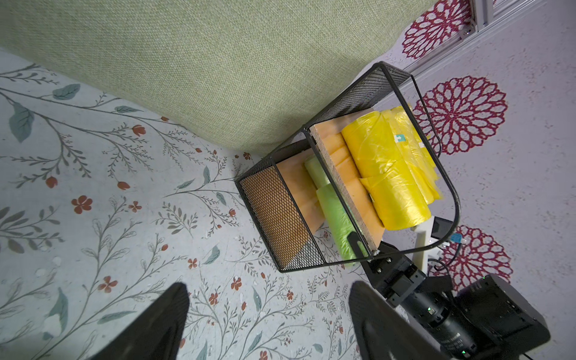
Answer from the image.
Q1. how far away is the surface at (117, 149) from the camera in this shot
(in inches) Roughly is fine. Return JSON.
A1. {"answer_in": 9}

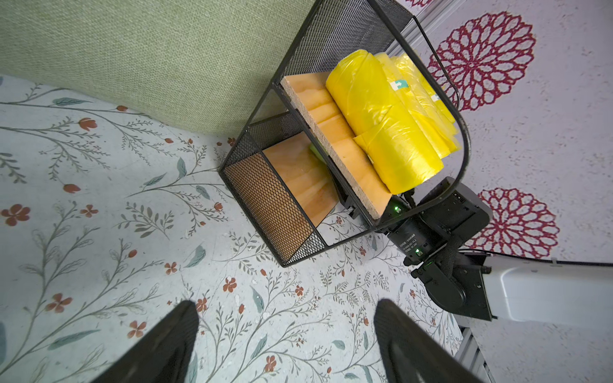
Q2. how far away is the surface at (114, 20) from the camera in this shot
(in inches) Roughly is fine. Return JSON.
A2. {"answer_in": 6}

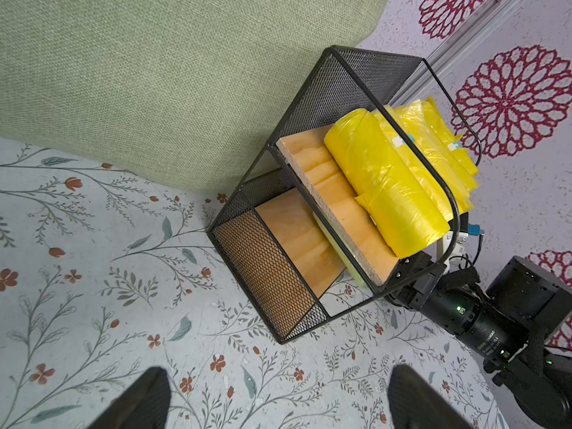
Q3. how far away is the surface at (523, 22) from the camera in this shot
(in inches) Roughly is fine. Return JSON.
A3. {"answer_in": 23}

